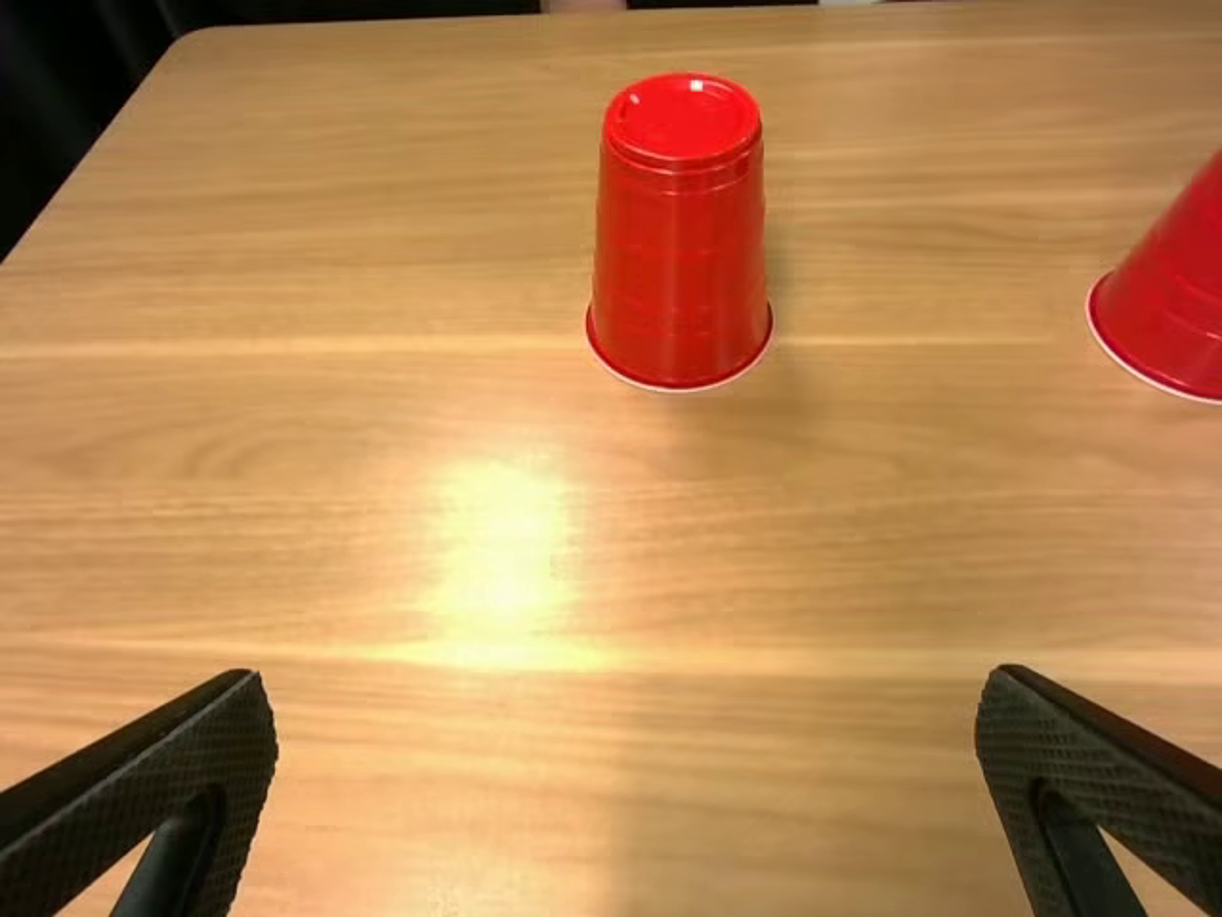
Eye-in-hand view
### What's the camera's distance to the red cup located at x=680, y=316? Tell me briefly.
Depth: 32.9 centimeters.

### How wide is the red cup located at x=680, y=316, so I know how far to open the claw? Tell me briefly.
7.0 centimeters, roughly.

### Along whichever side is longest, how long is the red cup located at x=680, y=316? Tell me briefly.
Best guess, 13.5 centimeters.

